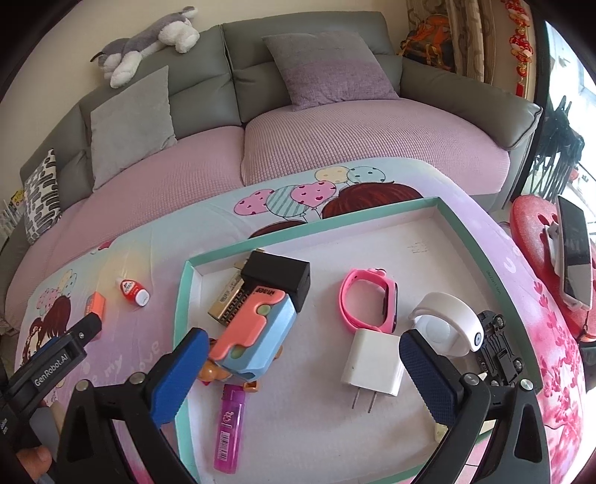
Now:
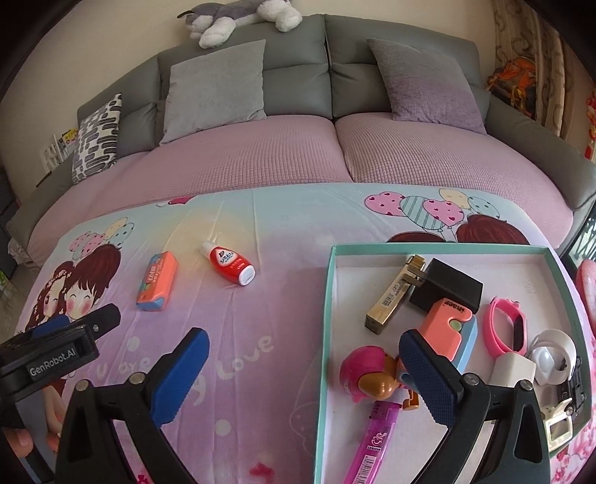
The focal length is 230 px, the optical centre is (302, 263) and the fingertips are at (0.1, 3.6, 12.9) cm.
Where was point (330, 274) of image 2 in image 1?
[183, 285]
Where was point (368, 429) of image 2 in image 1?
[221, 409]
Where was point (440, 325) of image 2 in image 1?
[245, 313]
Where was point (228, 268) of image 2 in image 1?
[130, 296]
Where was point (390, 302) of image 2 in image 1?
[226, 298]
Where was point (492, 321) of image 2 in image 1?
[343, 296]
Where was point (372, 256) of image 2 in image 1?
[223, 259]
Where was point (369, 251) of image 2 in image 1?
[218, 255]
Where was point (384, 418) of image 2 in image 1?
[229, 399]
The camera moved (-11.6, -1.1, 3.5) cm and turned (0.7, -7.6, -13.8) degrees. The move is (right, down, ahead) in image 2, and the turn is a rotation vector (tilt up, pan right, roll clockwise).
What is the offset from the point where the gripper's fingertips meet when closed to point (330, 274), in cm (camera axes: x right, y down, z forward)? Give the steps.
Match in image 1: (183, 285)
Lens distortion: too large to triangulate
Depth ≈ 18.5 cm
Right of the camera = (x − centre x) × depth ÷ focal length = (330 − 302) × 18.5 ÷ 230 = 2.3 cm
Down from the camera = (y − centre y) × depth ÷ focal length = (274 − 263) × 18.5 ÷ 230 = 0.9 cm
From the fingertips = (right, down, depth) − fingertips = (2.3, 0.9, 18.5) − (0.1, 3.6, 12.9) = (2.2, -2.7, 5.6) cm
Would the fingertips close on that exact spot? no
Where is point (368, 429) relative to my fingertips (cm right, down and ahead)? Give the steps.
Match in image 1: (221, 409)
Lens distortion: too large to triangulate
Depth ≈ 12.1 cm
Right of the camera ≈ 4.5 cm
Down from the camera ≈ 11.3 cm
From the fingertips = (right, down, depth) − fingertips = (4.5, 11.3, 12.1) − (0.1, 3.6, 12.9) = (4.4, 7.7, -0.8) cm
Would the fingertips close on that exact spot? no
